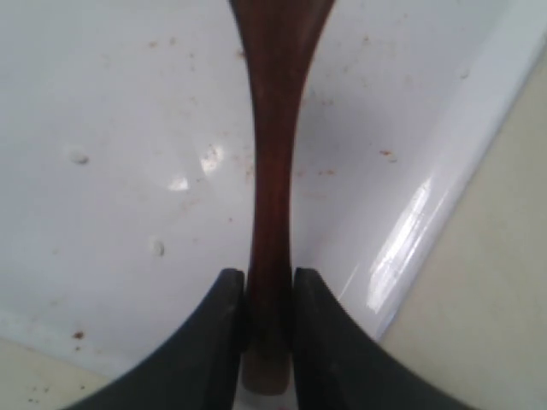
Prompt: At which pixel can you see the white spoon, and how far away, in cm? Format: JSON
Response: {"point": null, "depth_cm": null}

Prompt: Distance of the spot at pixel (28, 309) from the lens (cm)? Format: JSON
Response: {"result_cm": 11.5}

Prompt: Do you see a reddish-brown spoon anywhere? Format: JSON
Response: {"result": true}

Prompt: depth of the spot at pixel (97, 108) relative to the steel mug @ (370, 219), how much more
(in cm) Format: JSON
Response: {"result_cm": null}

